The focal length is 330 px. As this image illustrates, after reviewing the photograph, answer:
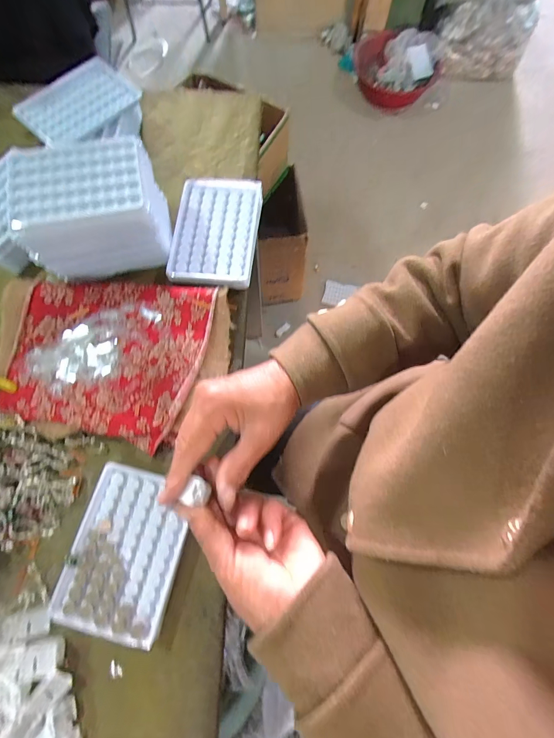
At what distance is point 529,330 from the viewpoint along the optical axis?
167 millimetres

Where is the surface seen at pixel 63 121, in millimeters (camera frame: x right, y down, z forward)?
(-255, -295, 397)

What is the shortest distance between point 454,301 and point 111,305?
345mm

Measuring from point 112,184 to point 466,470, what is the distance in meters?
0.364

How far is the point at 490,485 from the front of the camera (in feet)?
0.578

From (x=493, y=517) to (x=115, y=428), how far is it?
31.3cm

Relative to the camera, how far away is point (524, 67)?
51.13 inches

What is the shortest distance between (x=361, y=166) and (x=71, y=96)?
3.260ft

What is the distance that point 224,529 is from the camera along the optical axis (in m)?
0.241

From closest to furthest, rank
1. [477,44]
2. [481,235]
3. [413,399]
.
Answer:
[413,399] < [481,235] < [477,44]

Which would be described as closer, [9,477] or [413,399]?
[413,399]

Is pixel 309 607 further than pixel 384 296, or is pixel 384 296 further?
pixel 384 296

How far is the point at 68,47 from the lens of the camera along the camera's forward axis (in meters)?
0.712

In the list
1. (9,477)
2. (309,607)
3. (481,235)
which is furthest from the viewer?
(9,477)

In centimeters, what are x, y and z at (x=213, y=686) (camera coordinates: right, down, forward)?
(-5.3, 26.6, 28.1)

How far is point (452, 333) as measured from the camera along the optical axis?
29.4 cm

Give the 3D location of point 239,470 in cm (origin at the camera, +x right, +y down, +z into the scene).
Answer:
(-2.8, 7.5, 24.6)

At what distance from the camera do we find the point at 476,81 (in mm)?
1340

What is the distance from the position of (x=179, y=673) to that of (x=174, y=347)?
0.956ft

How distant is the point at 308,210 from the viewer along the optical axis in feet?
3.769

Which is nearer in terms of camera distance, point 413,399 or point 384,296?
point 413,399

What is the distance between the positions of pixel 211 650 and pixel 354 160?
1.303 metres

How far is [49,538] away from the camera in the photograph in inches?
12.23
